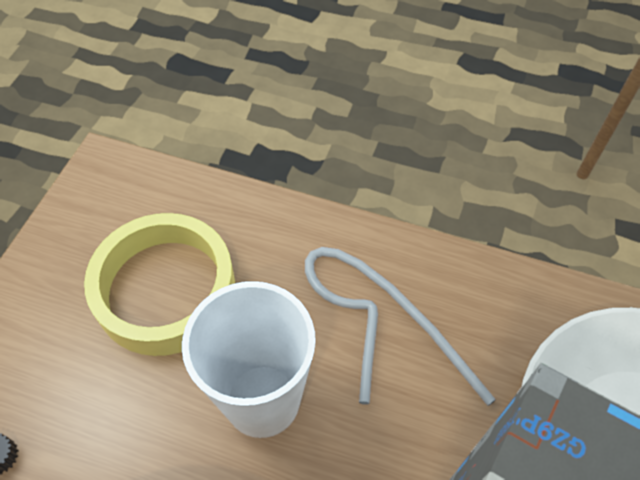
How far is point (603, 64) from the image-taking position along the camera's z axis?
5.611 ft

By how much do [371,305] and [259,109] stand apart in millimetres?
1263

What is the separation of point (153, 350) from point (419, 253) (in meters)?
0.191

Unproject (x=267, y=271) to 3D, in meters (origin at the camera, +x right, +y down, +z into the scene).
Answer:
(-0.036, 0.022, 0.451)

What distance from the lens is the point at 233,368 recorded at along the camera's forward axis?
39.4cm

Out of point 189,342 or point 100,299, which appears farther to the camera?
point 100,299

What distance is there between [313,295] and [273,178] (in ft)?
3.576

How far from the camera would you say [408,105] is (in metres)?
1.632

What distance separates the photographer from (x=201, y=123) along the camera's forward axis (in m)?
1.600

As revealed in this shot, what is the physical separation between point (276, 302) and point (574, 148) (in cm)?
139.1

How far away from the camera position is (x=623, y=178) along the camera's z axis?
1513mm

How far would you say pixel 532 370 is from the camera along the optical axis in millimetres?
387

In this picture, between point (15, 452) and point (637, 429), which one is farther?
point (15, 452)

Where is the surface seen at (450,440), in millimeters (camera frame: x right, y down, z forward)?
(78, 120, 390)

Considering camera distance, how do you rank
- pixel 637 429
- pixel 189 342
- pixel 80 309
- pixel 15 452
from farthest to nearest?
pixel 80 309 > pixel 15 452 > pixel 189 342 > pixel 637 429

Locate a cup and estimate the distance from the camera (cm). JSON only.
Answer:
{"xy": [251, 355], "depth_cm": 39.6}

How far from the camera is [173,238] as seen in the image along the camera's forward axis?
0.457m

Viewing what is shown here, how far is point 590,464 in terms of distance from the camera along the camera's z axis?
0.609 feet
